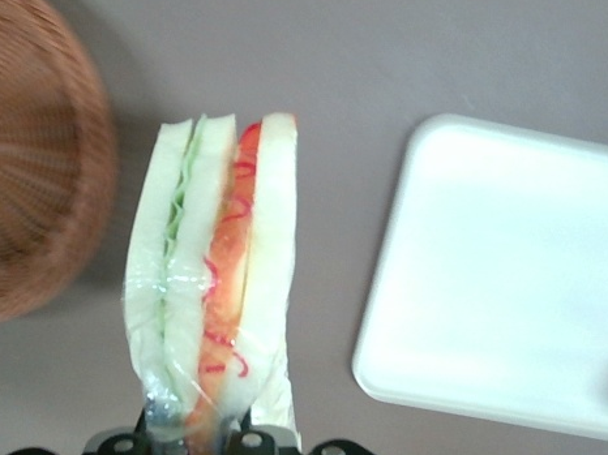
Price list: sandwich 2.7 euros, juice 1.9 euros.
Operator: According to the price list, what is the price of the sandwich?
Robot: 2.7 euros
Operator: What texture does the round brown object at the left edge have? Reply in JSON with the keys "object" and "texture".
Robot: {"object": "basket", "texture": "woven"}
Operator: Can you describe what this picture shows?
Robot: A wrapped sandwich is held upright at the bottom of the view by a dark gripper, above a plain grey surface. A brown woven basket is partly visible on the left, and a white tray with rounded corners is partly visible on the right.
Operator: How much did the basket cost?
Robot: The photo doesn't show what the basket cost.
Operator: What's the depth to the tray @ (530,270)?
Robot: 46.8 cm
